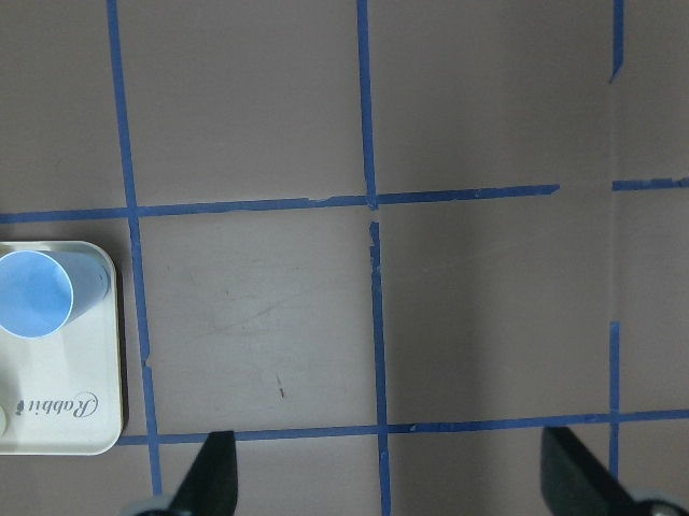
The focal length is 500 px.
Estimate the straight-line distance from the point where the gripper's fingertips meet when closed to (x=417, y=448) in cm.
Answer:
39.6

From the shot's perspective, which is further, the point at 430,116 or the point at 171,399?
the point at 171,399

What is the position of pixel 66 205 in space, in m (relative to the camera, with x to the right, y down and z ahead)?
(-0.284, -0.052, 0.499)

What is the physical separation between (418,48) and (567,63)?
145 millimetres

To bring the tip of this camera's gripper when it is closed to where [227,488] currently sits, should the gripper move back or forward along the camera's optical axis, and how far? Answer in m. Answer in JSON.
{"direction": "back", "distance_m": 0.025}

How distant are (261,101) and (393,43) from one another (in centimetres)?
14.0

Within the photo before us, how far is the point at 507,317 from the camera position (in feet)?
1.667

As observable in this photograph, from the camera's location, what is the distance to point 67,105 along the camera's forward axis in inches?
19.20

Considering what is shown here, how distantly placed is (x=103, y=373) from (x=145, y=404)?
0.176ft

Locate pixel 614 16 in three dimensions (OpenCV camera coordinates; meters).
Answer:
(0.254, -0.231, 0.475)

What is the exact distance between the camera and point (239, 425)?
0.524 m

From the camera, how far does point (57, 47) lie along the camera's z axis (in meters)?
0.481

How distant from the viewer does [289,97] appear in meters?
0.485

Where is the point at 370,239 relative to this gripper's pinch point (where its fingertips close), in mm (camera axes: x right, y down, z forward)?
(10, -77, 340)

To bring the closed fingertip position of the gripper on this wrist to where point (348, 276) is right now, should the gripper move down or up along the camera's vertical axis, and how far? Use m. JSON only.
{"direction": "up", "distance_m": 0.039}

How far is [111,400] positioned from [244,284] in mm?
187

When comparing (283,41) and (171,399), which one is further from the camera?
(171,399)

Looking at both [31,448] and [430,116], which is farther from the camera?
[31,448]

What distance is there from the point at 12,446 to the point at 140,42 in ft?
1.442

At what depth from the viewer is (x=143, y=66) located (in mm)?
483

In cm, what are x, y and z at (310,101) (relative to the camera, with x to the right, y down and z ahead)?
(-3.8, -15.2, 48.6)

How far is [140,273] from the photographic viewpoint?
0.506 metres

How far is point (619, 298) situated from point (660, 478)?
0.669 feet

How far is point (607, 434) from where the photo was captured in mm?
521

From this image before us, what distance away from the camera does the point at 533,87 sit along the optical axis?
19.00 inches
